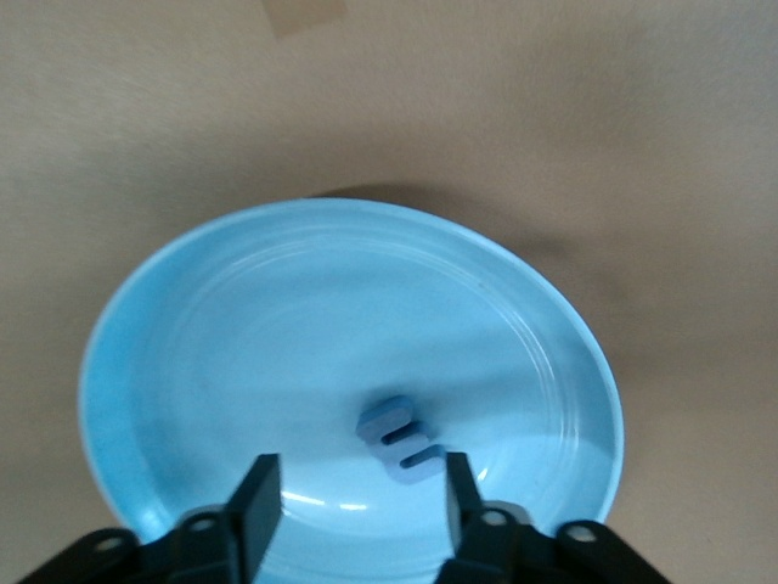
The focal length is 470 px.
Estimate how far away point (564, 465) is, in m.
0.180
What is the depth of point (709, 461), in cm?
19.0
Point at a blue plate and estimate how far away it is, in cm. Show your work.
Pixel: (289, 315)
Opposite edges: (80, 391), (616, 391)
Apparent size = 616 − 80 = 536 px
True size ≈ 18.5 cm
Depth = focal length × true size ÷ apparent size = 470 × 18.5 ÷ 536 = 16.2 cm
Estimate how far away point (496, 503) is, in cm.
13.0
